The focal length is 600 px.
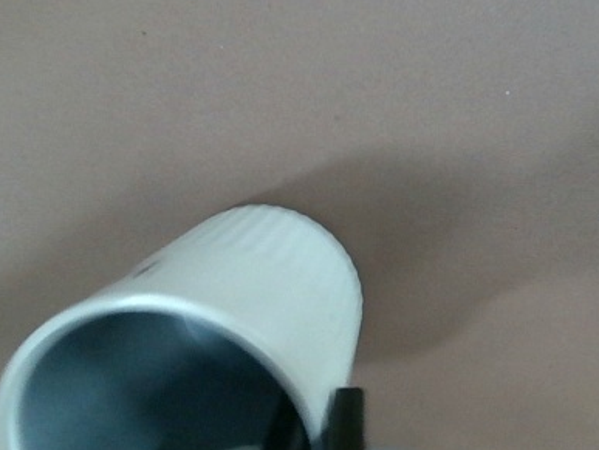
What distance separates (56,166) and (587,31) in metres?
0.213

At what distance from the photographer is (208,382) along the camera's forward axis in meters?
0.225

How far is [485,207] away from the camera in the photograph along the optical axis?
228 mm

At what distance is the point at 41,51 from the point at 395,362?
0.189 meters

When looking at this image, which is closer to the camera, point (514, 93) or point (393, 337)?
point (514, 93)

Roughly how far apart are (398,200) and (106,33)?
0.425 feet

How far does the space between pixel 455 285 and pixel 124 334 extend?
0.412ft

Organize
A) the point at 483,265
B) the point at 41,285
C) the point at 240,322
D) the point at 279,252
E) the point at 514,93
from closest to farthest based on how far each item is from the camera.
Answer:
the point at 240,322, the point at 279,252, the point at 514,93, the point at 483,265, the point at 41,285

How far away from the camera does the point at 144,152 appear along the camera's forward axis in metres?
0.245

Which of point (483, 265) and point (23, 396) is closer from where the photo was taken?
point (23, 396)

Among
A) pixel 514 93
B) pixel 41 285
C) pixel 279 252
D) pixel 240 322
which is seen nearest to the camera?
pixel 240 322

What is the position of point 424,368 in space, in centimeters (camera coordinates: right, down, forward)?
(5.3, 6.1, 25.1)

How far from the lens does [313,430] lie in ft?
0.469

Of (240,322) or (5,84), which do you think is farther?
(5,84)

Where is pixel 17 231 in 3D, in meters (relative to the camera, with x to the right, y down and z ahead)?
(-0.119, 0.002, 0.267)

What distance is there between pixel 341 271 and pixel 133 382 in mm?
79

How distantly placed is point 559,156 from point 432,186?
49mm

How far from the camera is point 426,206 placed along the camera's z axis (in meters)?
0.233

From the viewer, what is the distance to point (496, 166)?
0.223 meters

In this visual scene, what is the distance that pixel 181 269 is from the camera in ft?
0.537

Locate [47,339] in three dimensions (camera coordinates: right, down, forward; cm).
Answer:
(-5.9, 2.7, 14.9)

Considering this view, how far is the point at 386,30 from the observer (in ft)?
0.713

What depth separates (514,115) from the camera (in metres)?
0.216
